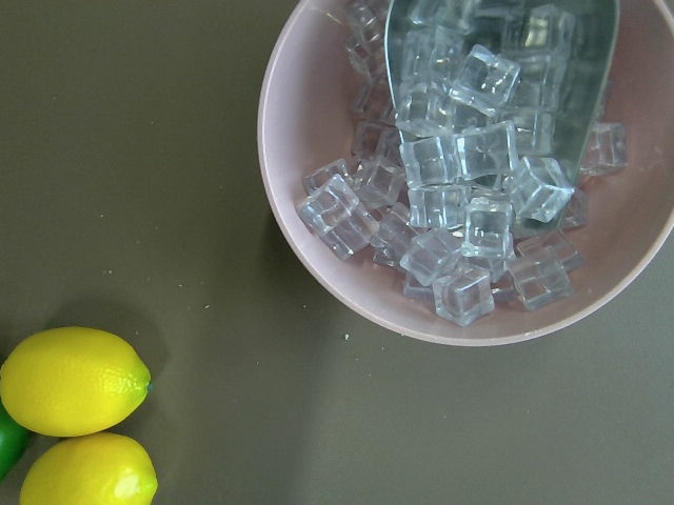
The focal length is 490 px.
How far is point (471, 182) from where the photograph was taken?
0.791 ft

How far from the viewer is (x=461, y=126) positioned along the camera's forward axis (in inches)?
9.35

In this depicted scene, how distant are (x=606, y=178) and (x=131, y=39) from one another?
1.042 ft

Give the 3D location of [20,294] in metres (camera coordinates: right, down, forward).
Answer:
(-0.230, 0.031, 0.351)

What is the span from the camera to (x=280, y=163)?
252mm

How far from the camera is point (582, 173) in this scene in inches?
10.76

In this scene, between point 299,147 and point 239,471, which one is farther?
point 239,471

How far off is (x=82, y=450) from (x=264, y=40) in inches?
11.46

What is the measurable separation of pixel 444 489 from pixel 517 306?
6.24 inches

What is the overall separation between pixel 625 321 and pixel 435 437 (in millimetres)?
146

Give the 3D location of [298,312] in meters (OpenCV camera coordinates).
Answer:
(-0.027, 0.043, 0.335)

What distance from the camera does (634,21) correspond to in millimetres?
229

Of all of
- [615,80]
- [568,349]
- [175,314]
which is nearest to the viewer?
[615,80]

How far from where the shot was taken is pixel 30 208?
13.69 inches

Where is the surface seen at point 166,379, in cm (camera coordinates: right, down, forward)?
(-12.1, 9.1, 34.5)

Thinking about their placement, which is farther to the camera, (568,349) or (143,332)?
(143,332)

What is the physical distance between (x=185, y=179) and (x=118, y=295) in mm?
96

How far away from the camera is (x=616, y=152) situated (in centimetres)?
26.1

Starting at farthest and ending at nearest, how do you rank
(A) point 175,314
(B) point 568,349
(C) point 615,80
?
(A) point 175,314 → (B) point 568,349 → (C) point 615,80

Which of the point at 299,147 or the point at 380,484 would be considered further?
the point at 380,484

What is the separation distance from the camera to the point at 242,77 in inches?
13.01

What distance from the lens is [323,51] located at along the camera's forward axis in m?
0.263

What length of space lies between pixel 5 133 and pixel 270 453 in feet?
0.971
